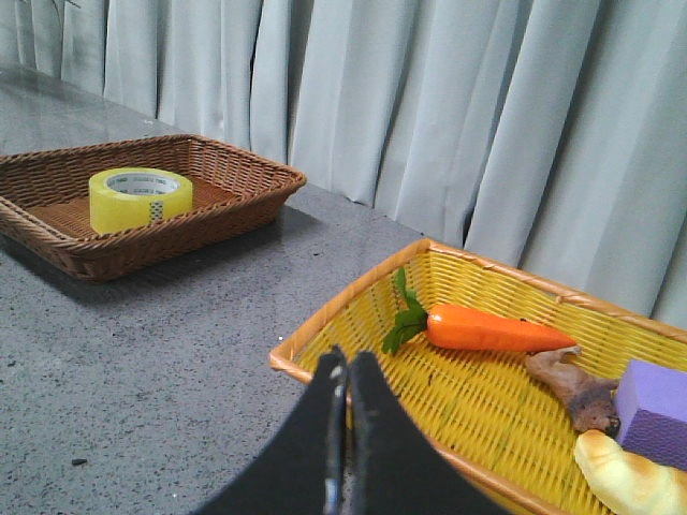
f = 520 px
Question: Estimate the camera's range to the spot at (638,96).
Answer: Roughly 57.0 cm from the viewpoint.

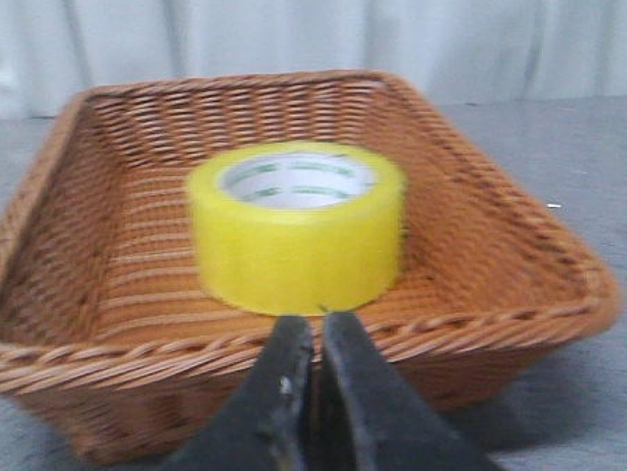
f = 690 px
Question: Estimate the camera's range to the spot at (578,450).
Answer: Roughly 27.6 cm from the viewpoint.

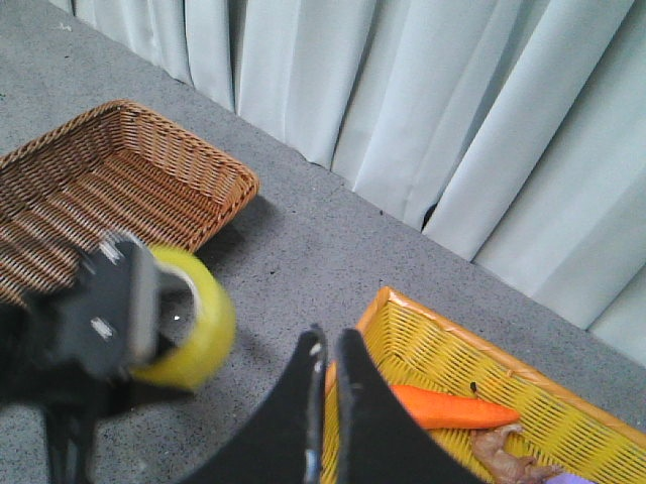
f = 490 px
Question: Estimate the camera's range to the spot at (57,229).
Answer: Roughly 56.5 cm from the viewpoint.

